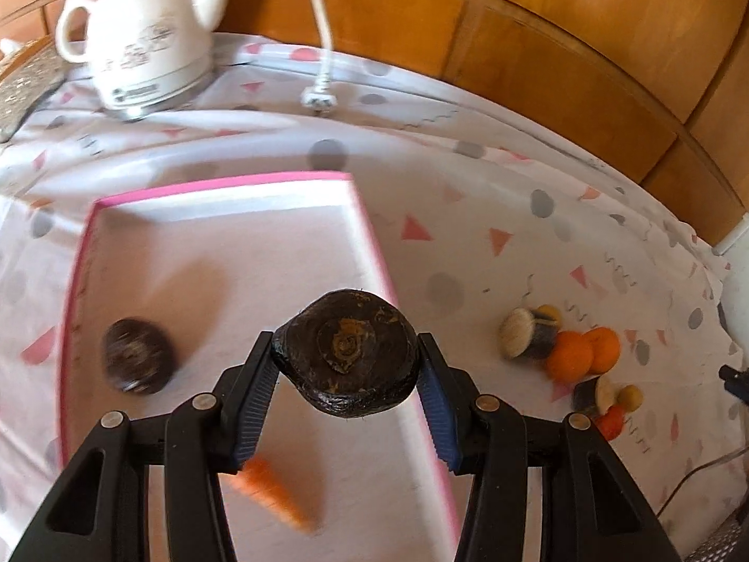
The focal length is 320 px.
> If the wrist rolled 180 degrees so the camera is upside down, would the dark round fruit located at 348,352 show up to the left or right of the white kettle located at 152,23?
left
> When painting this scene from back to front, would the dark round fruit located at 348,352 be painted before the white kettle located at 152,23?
no
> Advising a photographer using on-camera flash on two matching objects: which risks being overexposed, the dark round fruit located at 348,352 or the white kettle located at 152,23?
the dark round fruit
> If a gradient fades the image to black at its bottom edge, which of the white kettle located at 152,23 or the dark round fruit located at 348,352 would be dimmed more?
the dark round fruit
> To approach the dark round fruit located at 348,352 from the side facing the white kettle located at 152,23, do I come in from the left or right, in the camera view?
left
